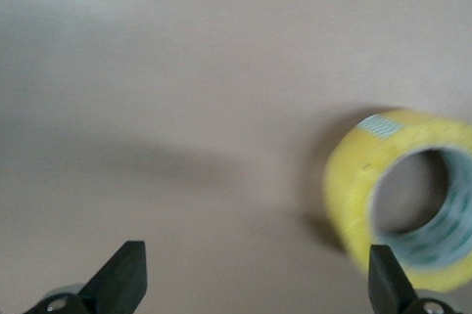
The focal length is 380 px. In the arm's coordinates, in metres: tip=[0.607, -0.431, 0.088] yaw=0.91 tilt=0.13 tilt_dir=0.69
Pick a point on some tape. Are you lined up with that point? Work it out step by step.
Tape: at (448, 251)
Spot straight below the gripper: (249, 198)
Offset right in the image ≈ 0.118 m
Offset up in the image ≈ -0.027 m
Image right, in the arm's axes = (cos(yaw), sin(yaw)) = (cos(0.91), sin(0.91)) = (0.614, 0.790)
Image up, in the arm's axes = (-sin(yaw), cos(yaw)) = (-0.790, 0.614)
Move = offset right × image right + offset up × image up = 0.118 × (0.614, 0.790) + (-0.027) × (-0.790, 0.614) = (0.094, 0.077) m
Target = tip + move = (0.607, -0.431) + (0.094, 0.077) = (0.701, -0.354) m
Distance to move = √(0.094² + 0.077²) = 0.122 m
Lined up (within 0.02 m)? 0.122 ≥ 0.02, so no
